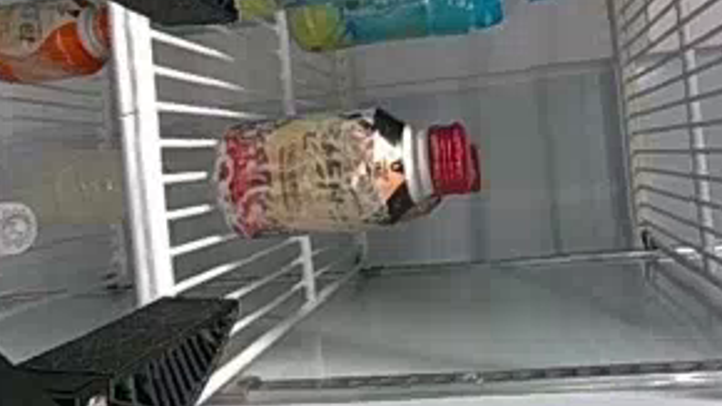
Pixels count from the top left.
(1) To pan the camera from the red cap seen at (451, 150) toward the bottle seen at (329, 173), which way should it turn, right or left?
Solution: Left.
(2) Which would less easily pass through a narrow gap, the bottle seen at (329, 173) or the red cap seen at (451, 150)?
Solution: The bottle.
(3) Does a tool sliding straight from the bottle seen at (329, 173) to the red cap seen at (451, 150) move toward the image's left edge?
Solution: No.
